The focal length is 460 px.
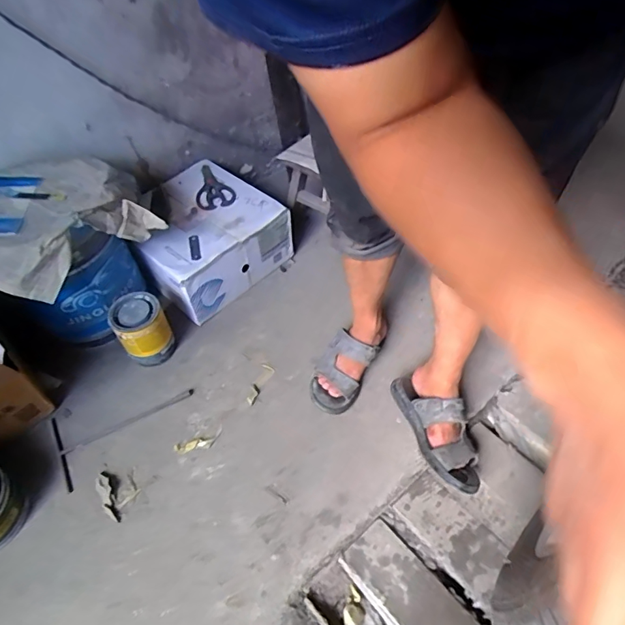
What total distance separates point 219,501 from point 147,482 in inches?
6.01

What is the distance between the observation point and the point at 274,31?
24.3 centimetres

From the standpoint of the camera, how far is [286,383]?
1035 millimetres

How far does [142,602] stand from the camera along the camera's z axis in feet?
2.575

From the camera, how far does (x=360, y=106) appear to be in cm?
26.8

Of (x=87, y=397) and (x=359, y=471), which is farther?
(x=87, y=397)

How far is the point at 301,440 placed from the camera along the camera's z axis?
94.9cm

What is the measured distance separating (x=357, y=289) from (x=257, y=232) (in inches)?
13.27

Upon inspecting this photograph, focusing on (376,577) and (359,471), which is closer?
(376,577)

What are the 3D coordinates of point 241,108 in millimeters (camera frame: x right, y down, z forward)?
(-197, -568, 1289)

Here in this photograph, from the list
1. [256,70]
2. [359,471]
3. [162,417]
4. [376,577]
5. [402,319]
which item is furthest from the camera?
[256,70]

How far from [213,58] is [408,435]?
0.968 metres

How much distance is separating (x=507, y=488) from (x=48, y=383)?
985mm

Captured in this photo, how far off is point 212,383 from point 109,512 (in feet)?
1.025

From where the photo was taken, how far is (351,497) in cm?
87.1

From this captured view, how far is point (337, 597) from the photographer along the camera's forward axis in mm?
799

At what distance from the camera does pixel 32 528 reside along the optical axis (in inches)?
33.73

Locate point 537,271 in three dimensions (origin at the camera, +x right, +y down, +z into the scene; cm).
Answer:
(11.0, -2.0, 22.6)

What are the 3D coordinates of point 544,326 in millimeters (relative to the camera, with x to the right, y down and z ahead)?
(109, 7, 218)

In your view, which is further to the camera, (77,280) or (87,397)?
(87,397)

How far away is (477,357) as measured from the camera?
100.5 centimetres

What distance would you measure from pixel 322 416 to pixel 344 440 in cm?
7.4

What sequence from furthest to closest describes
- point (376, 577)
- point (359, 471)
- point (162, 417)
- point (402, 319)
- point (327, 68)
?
point (402, 319) > point (162, 417) > point (359, 471) > point (376, 577) > point (327, 68)
